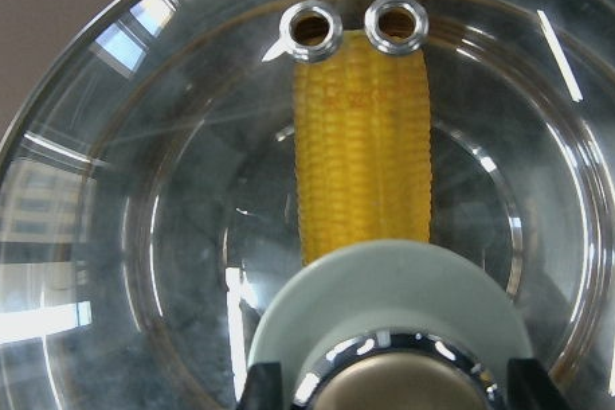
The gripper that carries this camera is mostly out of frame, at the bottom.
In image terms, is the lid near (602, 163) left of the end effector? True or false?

false

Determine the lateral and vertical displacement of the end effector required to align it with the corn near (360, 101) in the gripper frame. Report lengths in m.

0.008 left; 0.075 up

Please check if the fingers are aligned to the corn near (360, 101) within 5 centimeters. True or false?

false

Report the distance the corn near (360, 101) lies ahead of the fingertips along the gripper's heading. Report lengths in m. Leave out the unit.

0.061

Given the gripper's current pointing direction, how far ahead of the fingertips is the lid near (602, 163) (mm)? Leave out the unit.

78

